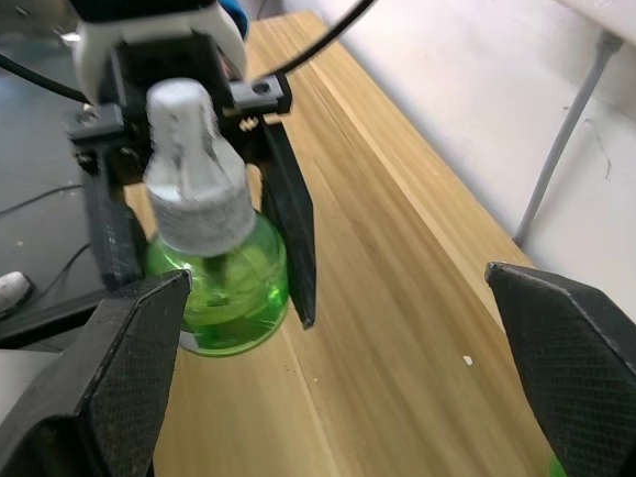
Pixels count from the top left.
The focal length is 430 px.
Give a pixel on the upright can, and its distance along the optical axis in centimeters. no upright can in this image
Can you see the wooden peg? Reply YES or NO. NO
Locate a held bottle with one point. <214, 275>
